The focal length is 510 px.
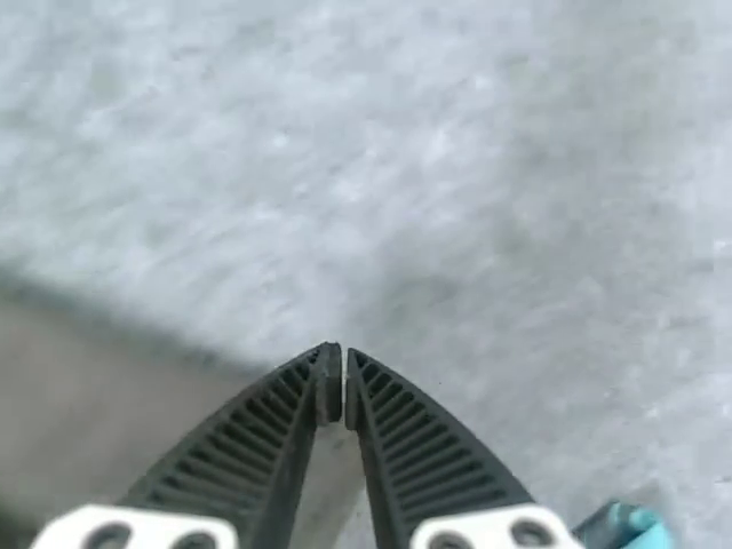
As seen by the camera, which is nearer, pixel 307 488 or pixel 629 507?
pixel 307 488

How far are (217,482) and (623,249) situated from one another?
5.70 inches

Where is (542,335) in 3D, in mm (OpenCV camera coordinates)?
(54, 20, 170)

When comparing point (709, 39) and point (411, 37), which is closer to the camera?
point (411, 37)

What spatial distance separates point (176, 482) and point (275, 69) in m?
0.105

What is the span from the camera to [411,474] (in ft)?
0.293

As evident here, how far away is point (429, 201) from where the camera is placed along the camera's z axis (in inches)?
6.08

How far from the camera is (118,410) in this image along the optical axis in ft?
0.476

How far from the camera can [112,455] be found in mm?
147

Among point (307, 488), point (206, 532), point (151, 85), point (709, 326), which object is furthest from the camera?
point (709, 326)

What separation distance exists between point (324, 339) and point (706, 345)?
13.7cm

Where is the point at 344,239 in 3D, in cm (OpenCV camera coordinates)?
(-0.9, -1.0, 15.1)

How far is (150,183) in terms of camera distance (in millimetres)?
137

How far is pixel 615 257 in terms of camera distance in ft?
0.562

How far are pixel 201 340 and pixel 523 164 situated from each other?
10.9cm

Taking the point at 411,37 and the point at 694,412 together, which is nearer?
the point at 411,37

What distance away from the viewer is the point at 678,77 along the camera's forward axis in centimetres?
16.7

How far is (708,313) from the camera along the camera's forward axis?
183 millimetres

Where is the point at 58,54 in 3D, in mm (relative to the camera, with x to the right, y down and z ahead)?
(-79, -55, 128)

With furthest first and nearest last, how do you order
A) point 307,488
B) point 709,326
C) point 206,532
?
point 709,326 → point 307,488 → point 206,532

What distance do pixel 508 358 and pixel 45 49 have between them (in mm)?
156

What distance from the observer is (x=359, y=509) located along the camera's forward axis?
166 mm
